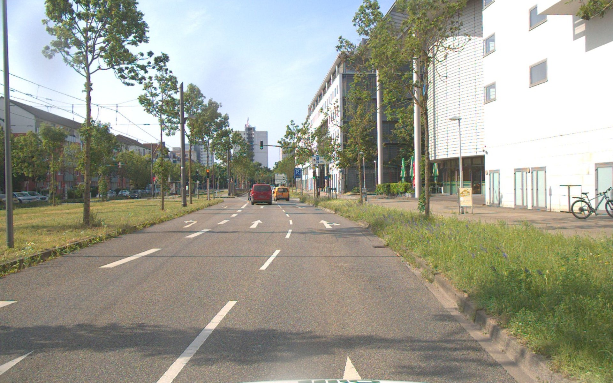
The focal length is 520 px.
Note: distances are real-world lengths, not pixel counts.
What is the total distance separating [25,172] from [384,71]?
74937mm

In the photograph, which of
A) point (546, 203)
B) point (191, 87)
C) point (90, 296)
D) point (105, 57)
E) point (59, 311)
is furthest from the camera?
point (191, 87)

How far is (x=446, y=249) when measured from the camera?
357 inches

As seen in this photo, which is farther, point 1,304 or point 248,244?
point 248,244

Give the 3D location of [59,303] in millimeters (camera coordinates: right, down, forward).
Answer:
(-3243, 1406, 6630)

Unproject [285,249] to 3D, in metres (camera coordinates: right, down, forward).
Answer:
(-0.62, 1.38, 12.26)

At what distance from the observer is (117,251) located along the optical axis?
459 inches

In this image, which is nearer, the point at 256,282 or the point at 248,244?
the point at 256,282

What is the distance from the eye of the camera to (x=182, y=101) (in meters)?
36.4

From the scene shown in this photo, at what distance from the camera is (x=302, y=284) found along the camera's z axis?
7.89 m

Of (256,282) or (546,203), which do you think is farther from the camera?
(546,203)

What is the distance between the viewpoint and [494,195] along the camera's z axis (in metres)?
32.4

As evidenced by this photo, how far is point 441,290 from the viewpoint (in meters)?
7.54

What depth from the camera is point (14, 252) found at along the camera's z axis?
9503mm

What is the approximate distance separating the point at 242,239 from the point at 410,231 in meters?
4.85

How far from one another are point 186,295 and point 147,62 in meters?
13.2

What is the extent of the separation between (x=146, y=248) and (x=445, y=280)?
7.39 meters

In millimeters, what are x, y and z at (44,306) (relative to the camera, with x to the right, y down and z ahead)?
(-3336, 1403, 6435)

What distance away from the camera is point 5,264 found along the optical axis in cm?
913

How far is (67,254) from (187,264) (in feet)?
10.7

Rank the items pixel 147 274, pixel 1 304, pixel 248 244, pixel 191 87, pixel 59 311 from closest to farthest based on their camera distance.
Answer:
pixel 59 311
pixel 1 304
pixel 147 274
pixel 248 244
pixel 191 87

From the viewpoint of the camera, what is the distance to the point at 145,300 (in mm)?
6752

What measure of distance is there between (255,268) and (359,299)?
3.11m
